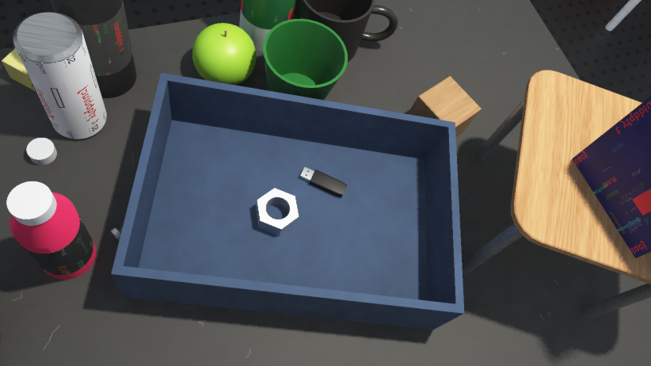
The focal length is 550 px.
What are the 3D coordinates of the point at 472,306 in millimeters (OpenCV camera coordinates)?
(153, 128, 569)

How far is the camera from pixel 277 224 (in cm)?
54.2

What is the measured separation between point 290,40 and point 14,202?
0.33 metres

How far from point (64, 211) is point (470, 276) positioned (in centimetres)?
39.6

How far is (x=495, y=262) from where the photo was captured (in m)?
0.60

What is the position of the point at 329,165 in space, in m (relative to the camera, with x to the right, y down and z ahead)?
(0.004, -0.019, 0.605)

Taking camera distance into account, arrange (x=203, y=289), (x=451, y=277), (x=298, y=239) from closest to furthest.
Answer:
(x=203, y=289), (x=451, y=277), (x=298, y=239)

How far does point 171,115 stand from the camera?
0.58m

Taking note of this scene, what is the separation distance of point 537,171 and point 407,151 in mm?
172

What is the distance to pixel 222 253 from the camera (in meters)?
0.54

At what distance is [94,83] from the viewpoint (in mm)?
517

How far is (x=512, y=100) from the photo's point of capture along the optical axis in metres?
0.70

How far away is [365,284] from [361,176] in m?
0.12

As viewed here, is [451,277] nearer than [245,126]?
Yes

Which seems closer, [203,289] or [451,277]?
[203,289]

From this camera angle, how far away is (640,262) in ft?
1.50

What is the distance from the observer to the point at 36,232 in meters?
0.42

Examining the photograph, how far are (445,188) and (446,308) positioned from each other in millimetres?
126

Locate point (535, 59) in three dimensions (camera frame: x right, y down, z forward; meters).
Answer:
(0.284, -0.167, 0.739)

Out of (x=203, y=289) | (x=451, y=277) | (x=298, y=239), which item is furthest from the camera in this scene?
(x=298, y=239)

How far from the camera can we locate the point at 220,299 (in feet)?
1.62

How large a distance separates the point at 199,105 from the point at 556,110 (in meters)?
0.35
